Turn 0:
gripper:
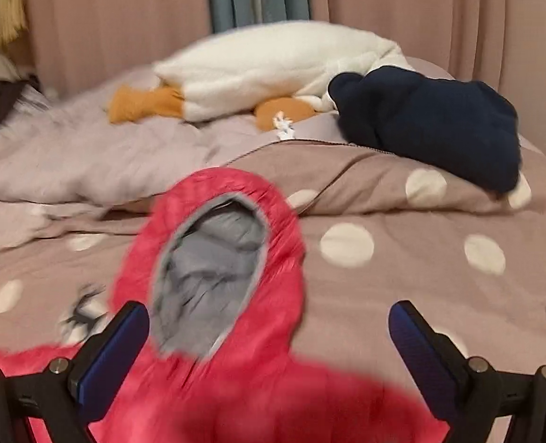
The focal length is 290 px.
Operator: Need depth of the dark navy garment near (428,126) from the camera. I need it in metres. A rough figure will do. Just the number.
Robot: 0.33
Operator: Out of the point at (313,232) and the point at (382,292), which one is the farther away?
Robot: point at (313,232)
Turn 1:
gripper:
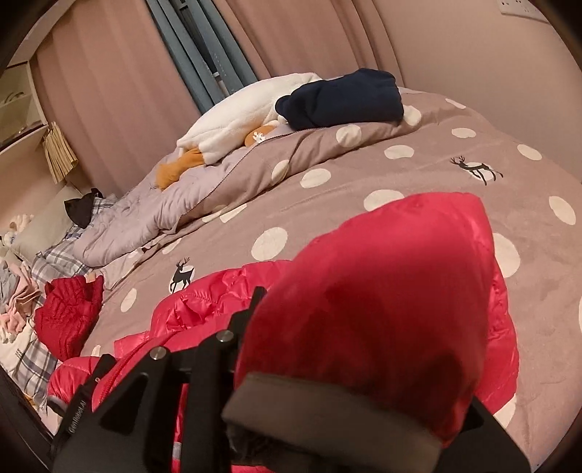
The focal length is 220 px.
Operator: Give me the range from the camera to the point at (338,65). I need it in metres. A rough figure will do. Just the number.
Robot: 0.93
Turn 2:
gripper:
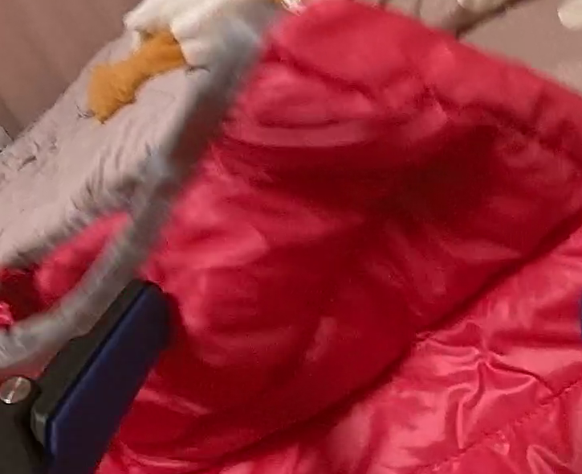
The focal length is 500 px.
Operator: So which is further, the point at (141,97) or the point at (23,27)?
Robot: point at (23,27)
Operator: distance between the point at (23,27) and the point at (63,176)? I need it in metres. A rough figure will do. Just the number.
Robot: 0.81
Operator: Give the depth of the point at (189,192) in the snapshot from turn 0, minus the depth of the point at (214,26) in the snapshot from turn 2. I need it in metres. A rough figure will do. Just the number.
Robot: -0.33
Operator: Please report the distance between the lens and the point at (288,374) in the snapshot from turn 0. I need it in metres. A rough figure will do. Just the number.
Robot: 0.21
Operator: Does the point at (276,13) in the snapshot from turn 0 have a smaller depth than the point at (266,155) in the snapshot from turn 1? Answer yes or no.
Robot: No
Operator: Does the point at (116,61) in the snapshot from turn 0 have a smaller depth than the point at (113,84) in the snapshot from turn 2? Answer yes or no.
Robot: No
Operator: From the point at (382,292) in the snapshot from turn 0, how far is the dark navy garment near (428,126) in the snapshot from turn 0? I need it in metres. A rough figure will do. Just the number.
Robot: 0.22
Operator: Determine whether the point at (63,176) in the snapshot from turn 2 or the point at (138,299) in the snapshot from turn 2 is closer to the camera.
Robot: point at (138,299) in the snapshot from turn 2
